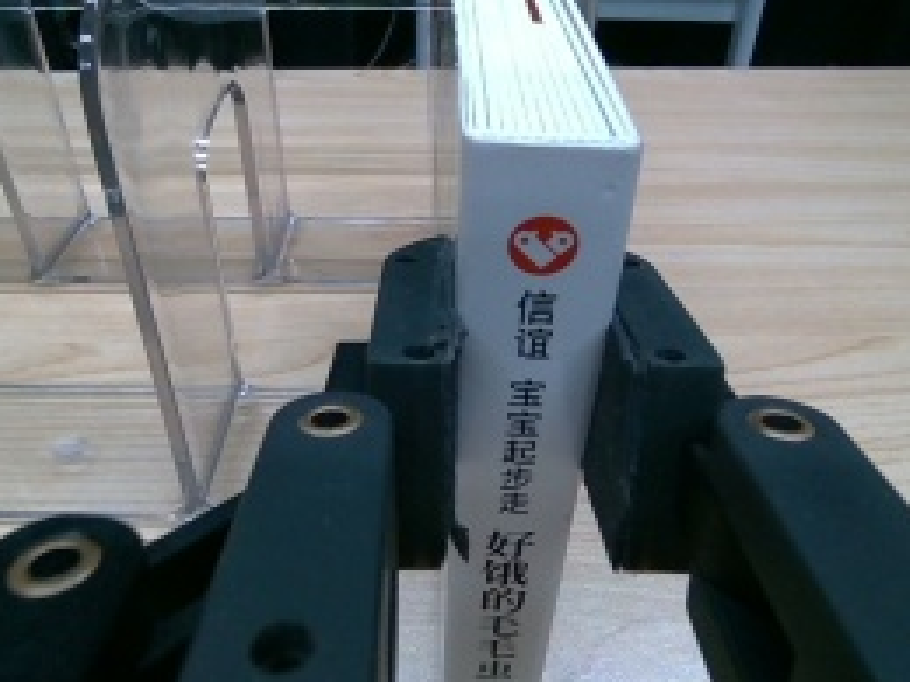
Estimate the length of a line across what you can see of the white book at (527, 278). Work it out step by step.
True size ≈ 1.6 cm
Opposite edges: (456, 279), (617, 278)
Apparent size = √((617 − 456)² + (279 − 278)²) = 161 px
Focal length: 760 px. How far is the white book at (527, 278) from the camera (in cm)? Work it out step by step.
Depth = focal length × true size ÷ apparent size = 760 × 1.6 ÷ 161 = 7.6 cm
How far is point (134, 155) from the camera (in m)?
0.138
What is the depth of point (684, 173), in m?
0.334
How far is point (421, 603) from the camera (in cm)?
17.1
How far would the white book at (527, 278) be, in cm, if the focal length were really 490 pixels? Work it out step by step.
Depth = focal length × true size ÷ apparent size = 490 × 1.6 ÷ 161 = 4.9 cm
